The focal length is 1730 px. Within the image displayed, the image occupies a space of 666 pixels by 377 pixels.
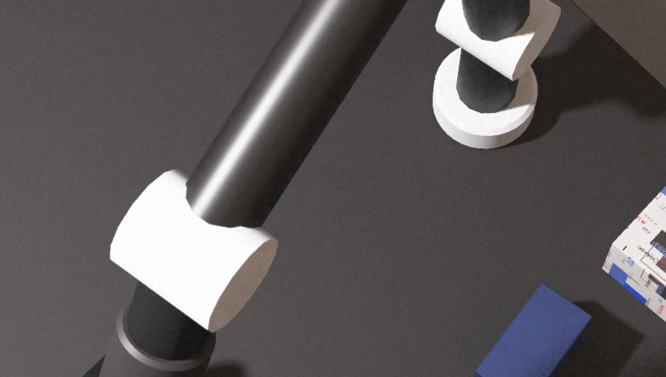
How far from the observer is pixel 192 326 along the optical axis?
998 mm

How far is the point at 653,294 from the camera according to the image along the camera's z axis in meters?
1.360

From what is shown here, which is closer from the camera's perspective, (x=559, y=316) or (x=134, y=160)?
(x=559, y=316)

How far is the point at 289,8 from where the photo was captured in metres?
1.490

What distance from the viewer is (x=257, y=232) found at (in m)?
0.968

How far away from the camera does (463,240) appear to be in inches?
55.53

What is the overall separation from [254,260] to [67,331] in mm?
457

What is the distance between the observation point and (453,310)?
4.556ft

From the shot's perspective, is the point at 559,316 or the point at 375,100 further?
the point at 375,100

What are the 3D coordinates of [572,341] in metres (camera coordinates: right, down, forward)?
(0.183, 0.116, 1.319)

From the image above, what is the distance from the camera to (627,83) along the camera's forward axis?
1.461 metres

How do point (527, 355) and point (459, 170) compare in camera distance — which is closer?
point (527, 355)

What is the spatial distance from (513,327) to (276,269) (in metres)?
0.203

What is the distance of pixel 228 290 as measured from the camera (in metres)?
0.957

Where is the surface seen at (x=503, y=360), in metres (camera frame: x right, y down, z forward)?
(0.129, 0.131, 1.314)

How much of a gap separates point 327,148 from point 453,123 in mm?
108

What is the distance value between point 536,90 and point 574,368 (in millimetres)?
231

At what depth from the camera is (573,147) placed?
144.0 cm

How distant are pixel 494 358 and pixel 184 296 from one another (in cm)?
41.6

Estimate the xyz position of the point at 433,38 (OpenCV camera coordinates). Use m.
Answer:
(0.086, -0.128, 1.478)

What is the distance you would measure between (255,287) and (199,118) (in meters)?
0.468
